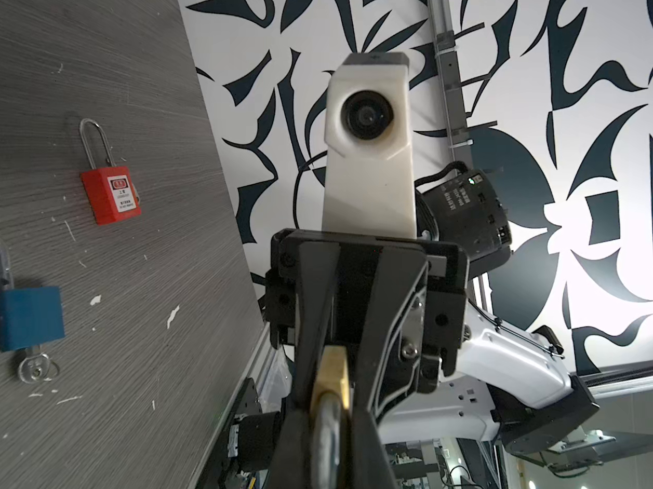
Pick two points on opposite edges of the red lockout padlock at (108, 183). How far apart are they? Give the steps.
Actual span: about 9.8 cm
Opposite edges: (85, 117), (121, 220)
Span in the image = sqrt((121 - 85)^2 + (220 - 117)^2) = 109 px
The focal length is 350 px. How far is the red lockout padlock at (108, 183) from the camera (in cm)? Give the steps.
Depth = focal length * actual span / span in the image = 350 * 9.8 / 109 = 31.5 cm
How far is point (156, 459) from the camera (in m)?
0.328
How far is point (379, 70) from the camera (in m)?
0.136
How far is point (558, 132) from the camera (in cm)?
66.2
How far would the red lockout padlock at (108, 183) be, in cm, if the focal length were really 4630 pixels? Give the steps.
Depth = focal length * actual span / span in the image = 4630 * 9.8 / 109 = 416.3 cm
